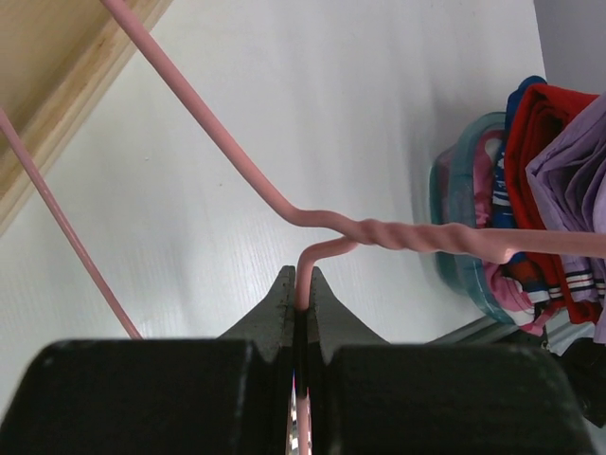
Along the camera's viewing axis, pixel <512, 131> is 400 millimetres out.
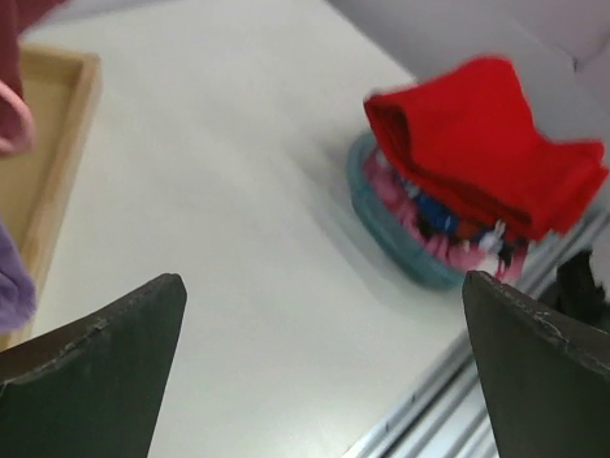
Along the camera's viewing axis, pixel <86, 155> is 619 millimetres out.
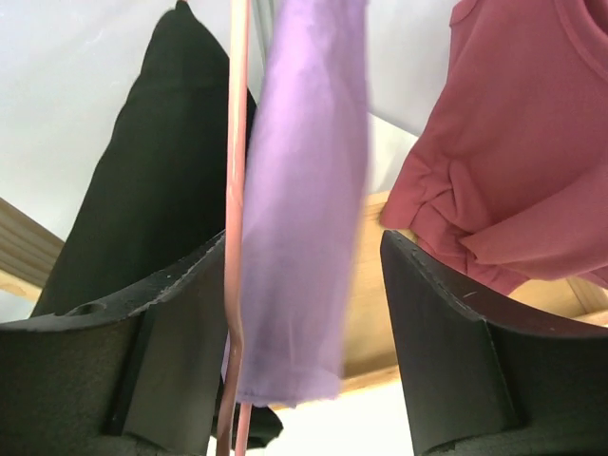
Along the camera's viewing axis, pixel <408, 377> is 119 millimetres out.
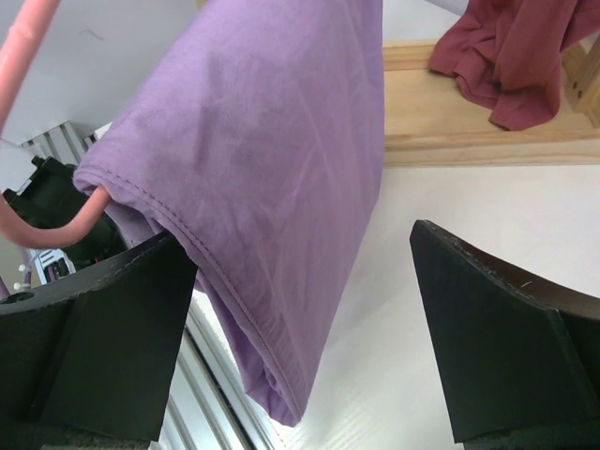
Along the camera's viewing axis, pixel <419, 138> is 494 millimetres out.
